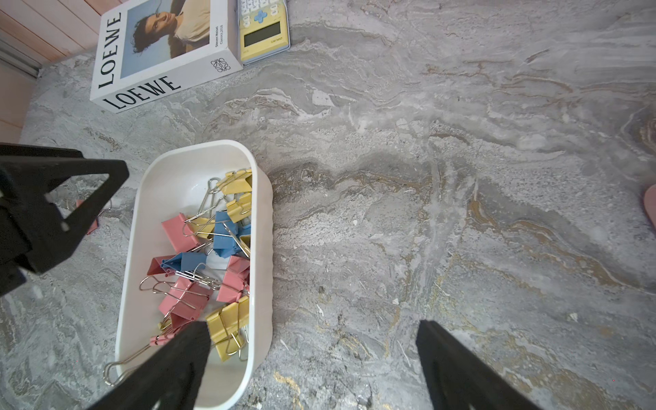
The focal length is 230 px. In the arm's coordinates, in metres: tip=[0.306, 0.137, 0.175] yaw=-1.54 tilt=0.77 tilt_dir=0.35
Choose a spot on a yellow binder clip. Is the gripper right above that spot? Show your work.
Yellow binder clip: at (226, 319)
Spot straight below the gripper: (360, 293)
Gap right in the picture ~ -0.147 m
Gap up in the picture ~ -0.028 m
Picture right, in the arm's axes = (cos(yaw), sin(yaw)) = (cos(-1.54), sin(-1.54)) = (0.031, -1.000)
Picture up, in the arm's axes = (-sin(yaw), cos(yaw)) = (1.000, 0.031)
Move = gap right * picture right + gap up * picture up = -0.147 * (0.031, -1.000) + (-0.028) * (1.000, 0.031) = (-0.033, 0.146) m
Target = tip + move = (0.306, 0.137) + (-0.033, 0.146) = (0.273, 0.283) m
Length of the move = sqrt((-0.033)**2 + 0.146**2) = 0.150 m
Lined up (within 0.02 m)? 0.150 >= 0.02, so no
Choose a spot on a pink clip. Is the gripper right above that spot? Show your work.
Pink clip: at (183, 242)
Spot straight below the gripper: (360, 293)
Gap right in the picture ~ -0.211 m
Gap up in the picture ~ 0.053 m
Picture right, in the arm's axes = (cos(yaw), sin(yaw)) = (cos(-1.54), sin(-1.54)) = (0.031, -1.000)
Picture up, in the arm's axes = (-sin(yaw), cos(yaw)) = (1.000, 0.031)
Move = gap right * picture right + gap up * picture up = -0.211 * (0.031, -1.000) + 0.053 * (1.000, 0.031) = (0.046, 0.213) m
Target = tip + move = (0.306, 0.137) + (0.046, 0.213) = (0.352, 0.350) m
Length of the move = sqrt(0.046**2 + 0.213**2) = 0.218 m
Lined up (within 0.02 m)? 0.218 >= 0.02, so no
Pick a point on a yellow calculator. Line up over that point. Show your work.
Yellow calculator: at (263, 22)
Spot straight below the gripper: (360, 293)
Gap right in the picture ~ -0.127 m
Gap up in the picture ~ 0.363 m
Picture right, in the arm's axes = (cos(yaw), sin(yaw)) = (cos(-1.54), sin(-1.54)) = (0.031, -1.000)
Picture up, in the arm's axes = (-sin(yaw), cos(yaw)) = (1.000, 0.031)
Move = gap right * picture right + gap up * picture up = -0.127 * (0.031, -1.000) + 0.363 * (1.000, 0.031) = (0.359, 0.138) m
Target = tip + move = (0.306, 0.137) + (0.359, 0.138) = (0.665, 0.275) m
Length of the move = sqrt(0.359**2 + 0.138**2) = 0.385 m
Lined up already (within 0.02 m)? 0.385 >= 0.02, so no
